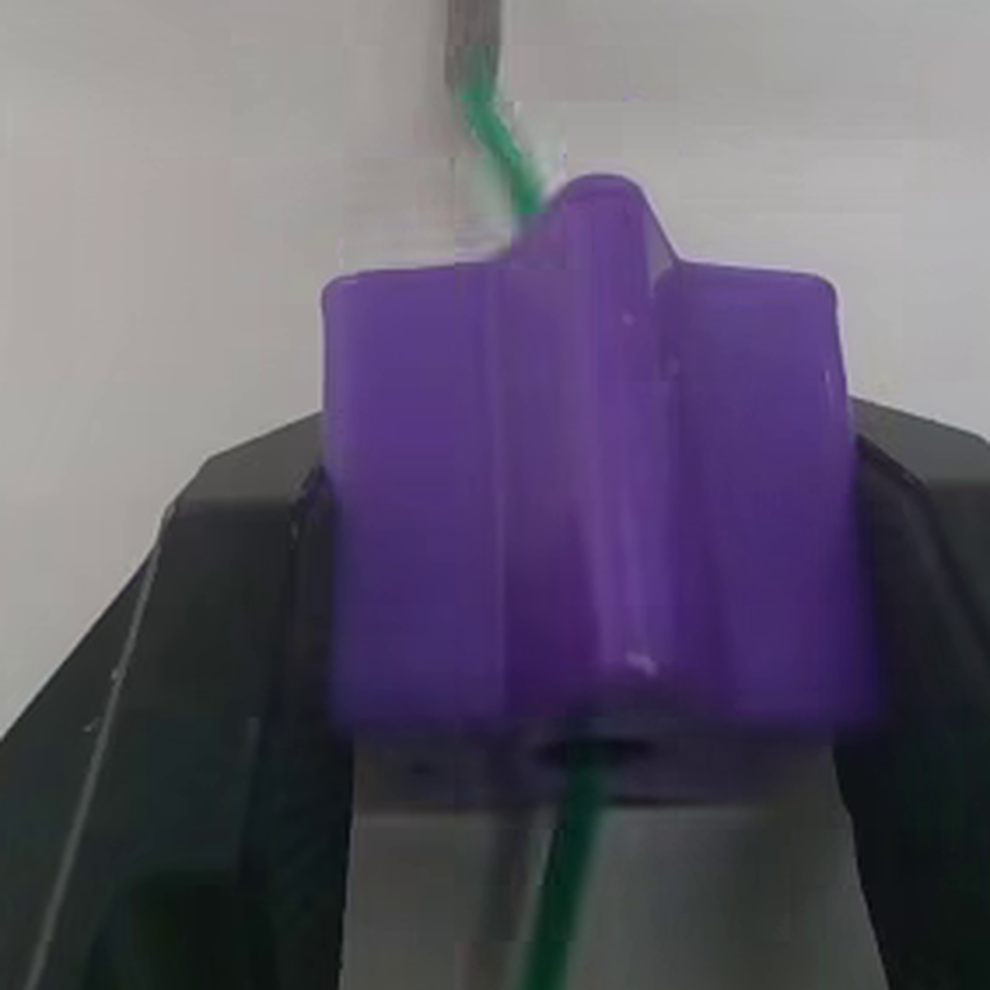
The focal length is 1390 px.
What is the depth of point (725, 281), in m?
0.085
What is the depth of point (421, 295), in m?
0.086
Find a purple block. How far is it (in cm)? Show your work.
Location: (589, 449)
Edges: (589, 179), (607, 753)
Span in the image = √((607 - 589)² + (753 - 179)²) = 574 px
Physical span ≈ 3.3 cm
Depth = focal length × physical span / span in the image = 1390 × 3.3 / 574 = 8.0 cm
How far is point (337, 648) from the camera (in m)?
0.074
